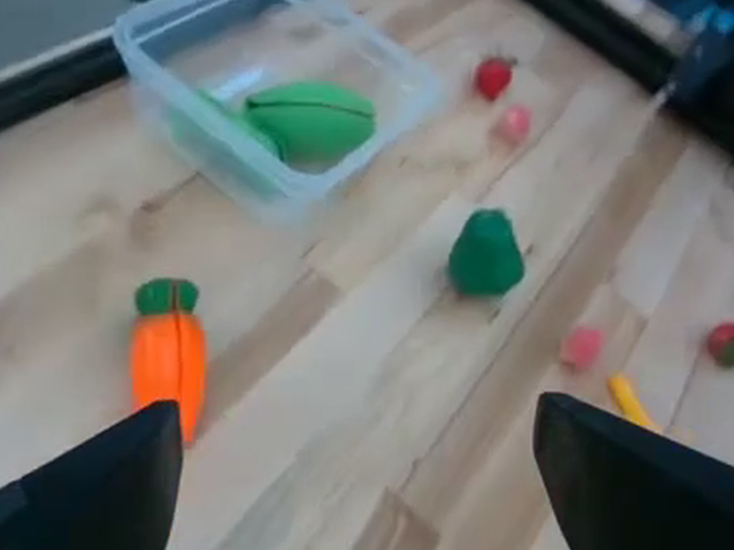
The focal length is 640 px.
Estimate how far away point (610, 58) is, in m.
0.684
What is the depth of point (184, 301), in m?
0.337
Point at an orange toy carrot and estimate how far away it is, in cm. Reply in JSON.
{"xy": [169, 343], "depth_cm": 31.9}
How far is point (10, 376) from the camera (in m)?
0.324
